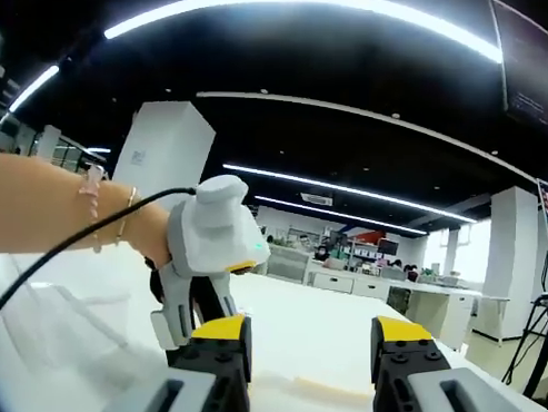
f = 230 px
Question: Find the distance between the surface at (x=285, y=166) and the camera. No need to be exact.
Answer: 482 cm

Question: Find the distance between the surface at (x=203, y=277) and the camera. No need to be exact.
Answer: 22 cm

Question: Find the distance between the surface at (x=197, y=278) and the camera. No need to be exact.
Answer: 22 cm

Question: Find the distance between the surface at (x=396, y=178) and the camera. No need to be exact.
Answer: 389 cm

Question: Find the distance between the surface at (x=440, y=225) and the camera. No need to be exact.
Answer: 445 cm

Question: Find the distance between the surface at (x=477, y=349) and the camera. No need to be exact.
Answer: 172 cm

